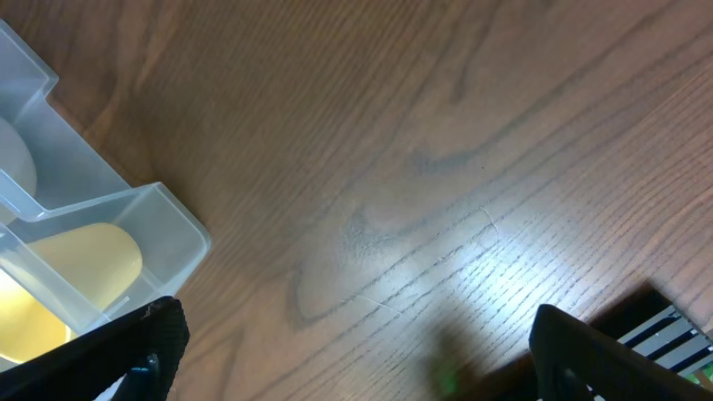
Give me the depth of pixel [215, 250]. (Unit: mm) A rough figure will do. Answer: ~299 millimetres
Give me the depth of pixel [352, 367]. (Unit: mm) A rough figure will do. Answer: ~321 millimetres
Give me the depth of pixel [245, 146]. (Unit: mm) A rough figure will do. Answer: ~268 millimetres
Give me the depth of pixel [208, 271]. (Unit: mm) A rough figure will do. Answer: ~306 millimetres
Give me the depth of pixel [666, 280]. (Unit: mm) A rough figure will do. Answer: ~265 millimetres
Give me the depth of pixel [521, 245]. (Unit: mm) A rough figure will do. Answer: ~269 millimetres
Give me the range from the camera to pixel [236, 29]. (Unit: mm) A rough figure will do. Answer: ~243 millimetres
